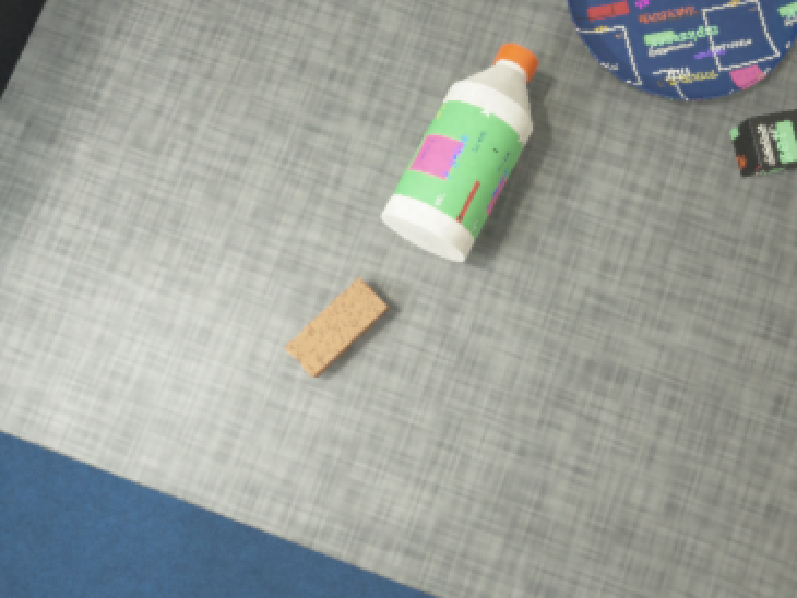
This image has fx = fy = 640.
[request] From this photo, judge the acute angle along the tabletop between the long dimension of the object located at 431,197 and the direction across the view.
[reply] About 62 degrees
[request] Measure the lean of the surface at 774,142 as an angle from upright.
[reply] About 90 degrees
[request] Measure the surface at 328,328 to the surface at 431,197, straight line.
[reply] About 12 centimetres
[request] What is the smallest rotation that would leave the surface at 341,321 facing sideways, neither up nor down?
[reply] About 90 degrees
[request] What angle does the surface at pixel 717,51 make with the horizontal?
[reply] About 0 degrees
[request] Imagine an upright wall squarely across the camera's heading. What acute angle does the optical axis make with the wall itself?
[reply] About 7 degrees
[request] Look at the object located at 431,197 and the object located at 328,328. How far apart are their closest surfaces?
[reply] About 4 centimetres
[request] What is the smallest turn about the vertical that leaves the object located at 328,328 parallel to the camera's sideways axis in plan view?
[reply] About 44 degrees
